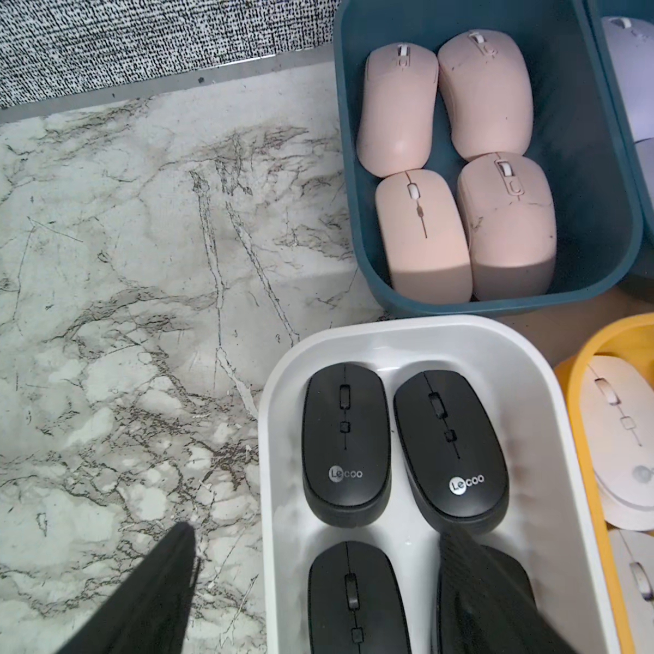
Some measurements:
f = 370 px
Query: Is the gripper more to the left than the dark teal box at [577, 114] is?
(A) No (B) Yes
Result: B
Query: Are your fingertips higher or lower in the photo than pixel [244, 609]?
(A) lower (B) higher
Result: B
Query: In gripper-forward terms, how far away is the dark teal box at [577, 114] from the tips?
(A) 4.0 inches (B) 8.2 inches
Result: B
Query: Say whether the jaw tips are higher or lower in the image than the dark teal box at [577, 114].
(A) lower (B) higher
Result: A
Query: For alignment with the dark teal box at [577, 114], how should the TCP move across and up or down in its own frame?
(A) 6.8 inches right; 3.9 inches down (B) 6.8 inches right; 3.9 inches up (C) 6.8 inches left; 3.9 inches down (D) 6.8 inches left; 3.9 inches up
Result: B
